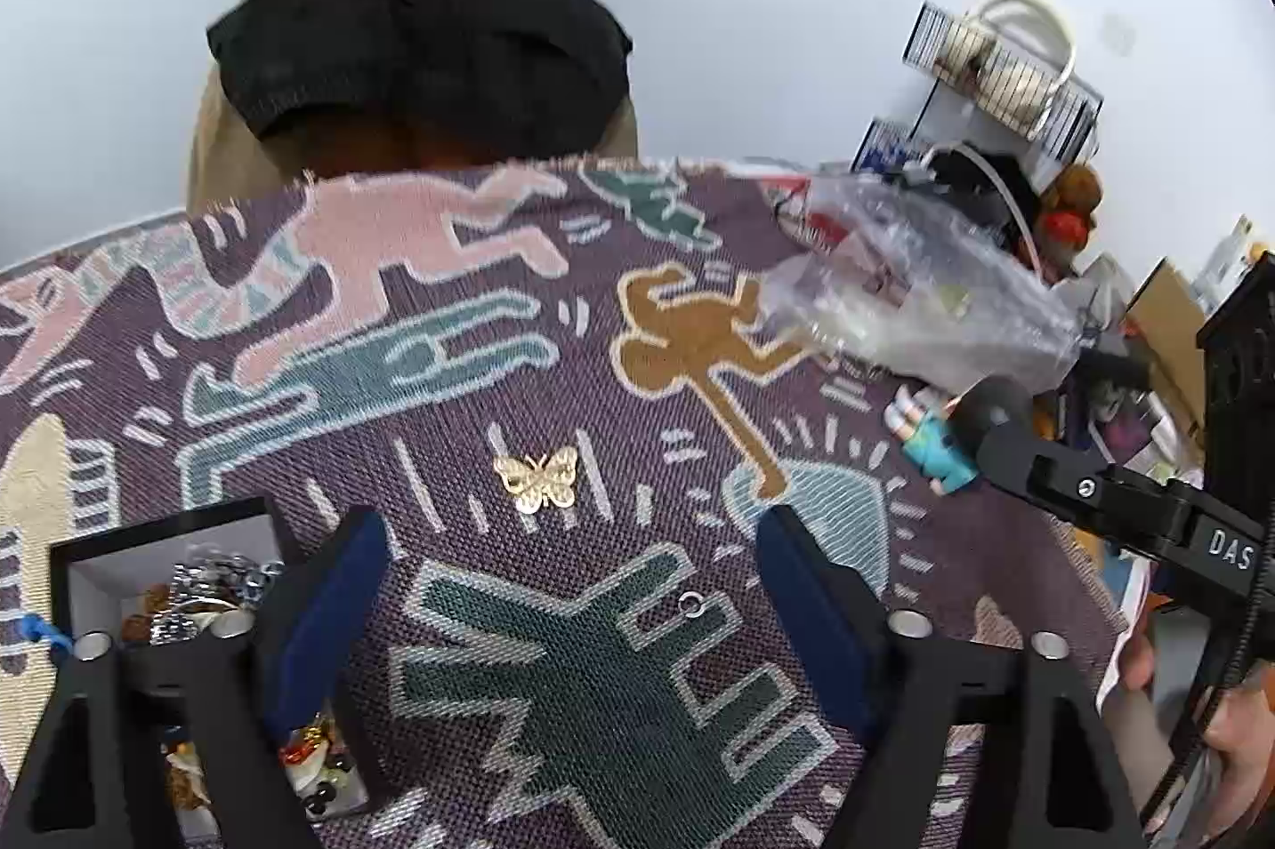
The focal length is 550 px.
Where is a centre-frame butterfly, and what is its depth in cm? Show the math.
Position in the image: (536, 480)
Opposite edges: (504, 487), (578, 476)
Apparent size = sqrt((578 - 504)**2 + (487 - 476)**2) = 75 px
Real size ~ 3.7 cm
Depth = focal length * real size / apparent size = 550 * 3.7 / 75 = 27.1 cm
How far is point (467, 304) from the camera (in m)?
0.338
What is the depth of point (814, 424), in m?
0.325
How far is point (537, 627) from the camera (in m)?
0.213
